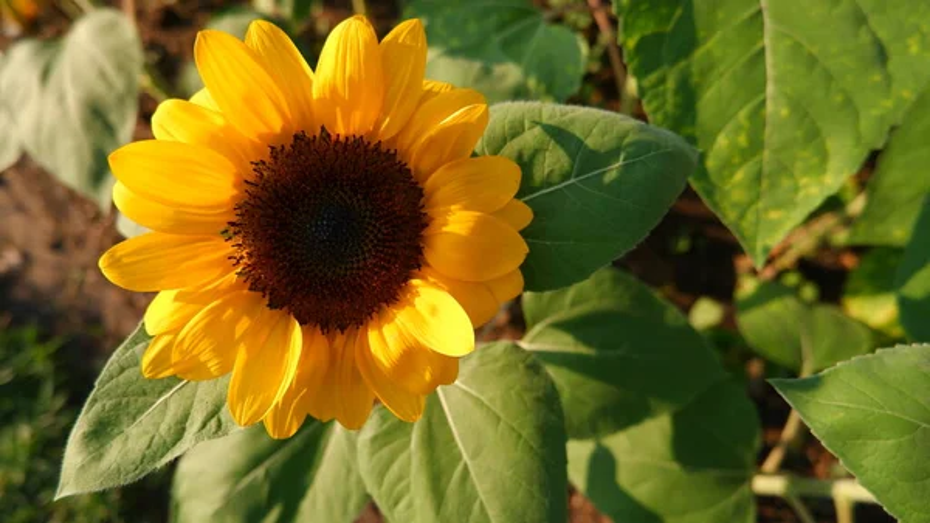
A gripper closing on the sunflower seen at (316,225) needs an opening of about 11.5 centimetres.
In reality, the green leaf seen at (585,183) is 5.6 centimetres wide.
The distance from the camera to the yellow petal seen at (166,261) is 32.2 centimetres.
